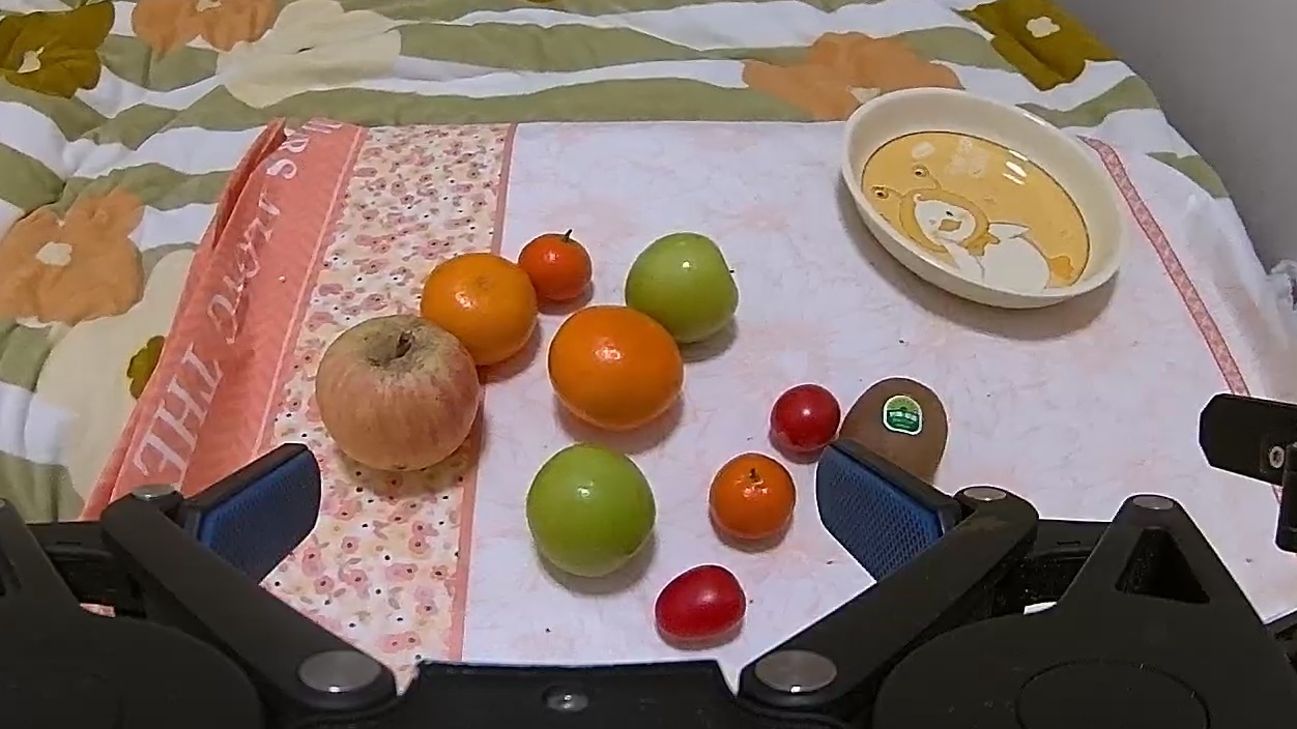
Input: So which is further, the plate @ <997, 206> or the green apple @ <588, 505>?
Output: the plate
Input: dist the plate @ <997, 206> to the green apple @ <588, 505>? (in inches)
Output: approximately 13.5 inches
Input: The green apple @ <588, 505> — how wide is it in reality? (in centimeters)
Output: approximately 5.2 centimeters
